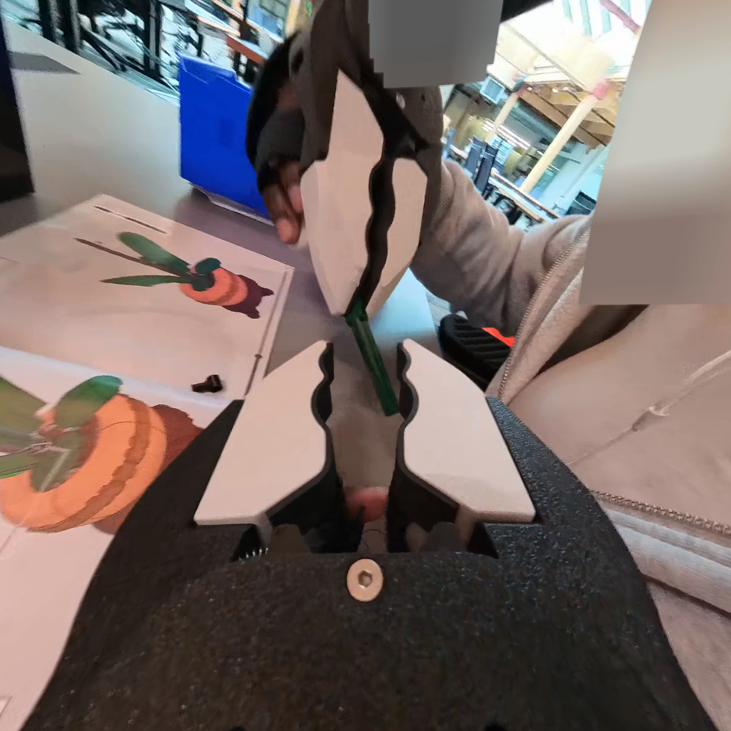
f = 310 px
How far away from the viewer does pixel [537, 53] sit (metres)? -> 4.821
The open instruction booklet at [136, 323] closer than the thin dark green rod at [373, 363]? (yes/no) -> no
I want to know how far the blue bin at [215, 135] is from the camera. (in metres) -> 0.309
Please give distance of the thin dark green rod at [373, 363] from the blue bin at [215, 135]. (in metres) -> 0.329
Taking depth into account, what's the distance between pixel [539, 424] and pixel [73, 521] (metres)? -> 0.243
